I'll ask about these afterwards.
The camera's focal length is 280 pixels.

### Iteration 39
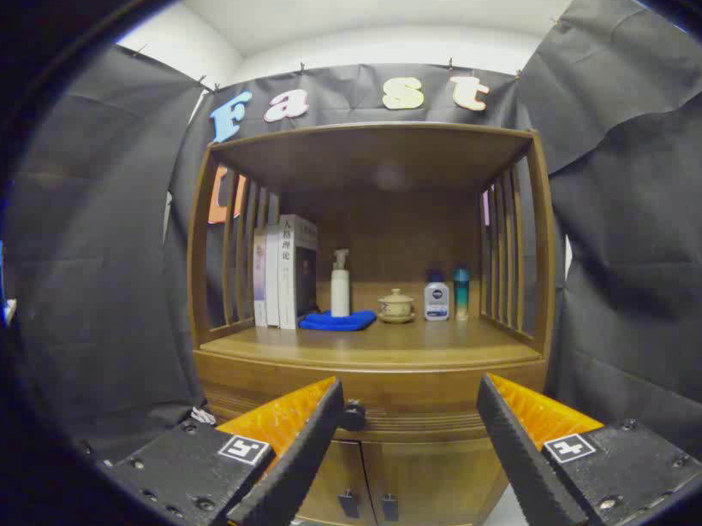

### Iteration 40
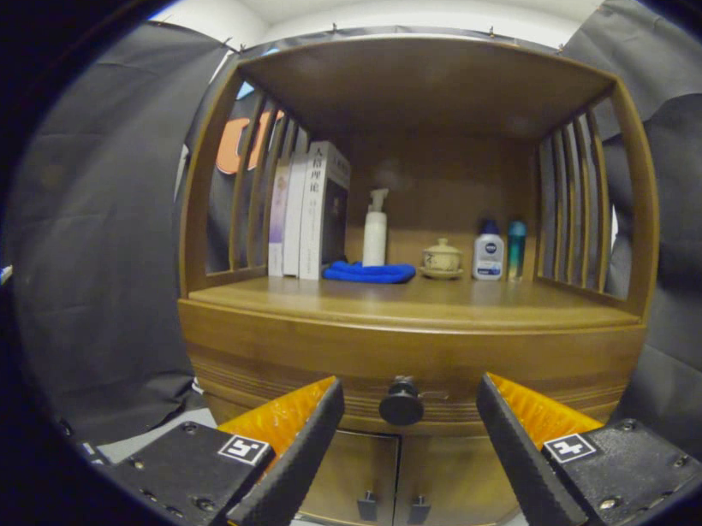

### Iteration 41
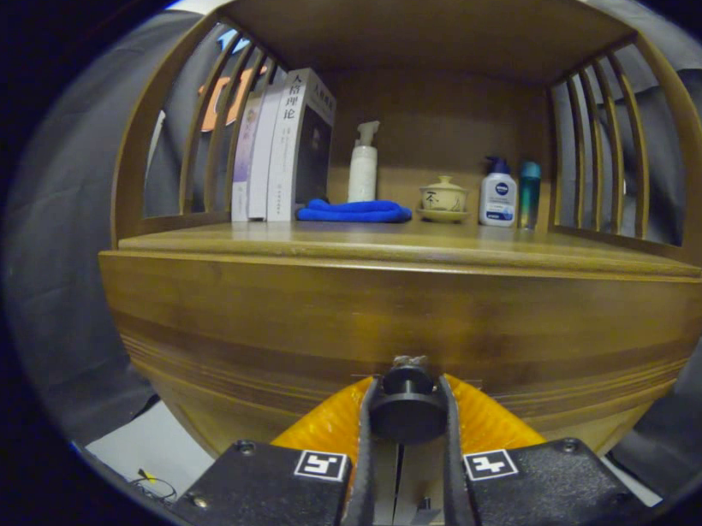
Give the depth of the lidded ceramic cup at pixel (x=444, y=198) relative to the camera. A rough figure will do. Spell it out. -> Thirty-eight centimetres
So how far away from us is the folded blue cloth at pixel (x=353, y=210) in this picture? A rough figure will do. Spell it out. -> Thirty-four centimetres
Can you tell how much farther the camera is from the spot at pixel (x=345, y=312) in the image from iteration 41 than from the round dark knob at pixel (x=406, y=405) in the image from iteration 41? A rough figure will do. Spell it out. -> Four centimetres
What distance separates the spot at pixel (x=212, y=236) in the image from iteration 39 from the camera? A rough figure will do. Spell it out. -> One hundred seven centimetres
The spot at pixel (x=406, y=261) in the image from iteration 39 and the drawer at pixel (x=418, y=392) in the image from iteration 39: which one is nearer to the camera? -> The drawer at pixel (x=418, y=392) in the image from iteration 39
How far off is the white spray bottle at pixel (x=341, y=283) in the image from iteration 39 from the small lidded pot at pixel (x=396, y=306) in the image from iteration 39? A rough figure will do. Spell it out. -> Fifteen centimetres
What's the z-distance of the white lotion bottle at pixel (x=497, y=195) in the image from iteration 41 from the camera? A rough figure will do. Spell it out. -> Thirty-nine centimetres
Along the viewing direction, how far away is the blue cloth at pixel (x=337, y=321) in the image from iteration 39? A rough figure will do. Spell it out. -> Fifty-five centimetres
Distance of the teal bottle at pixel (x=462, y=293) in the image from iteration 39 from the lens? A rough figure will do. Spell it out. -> Sixty-two centimetres
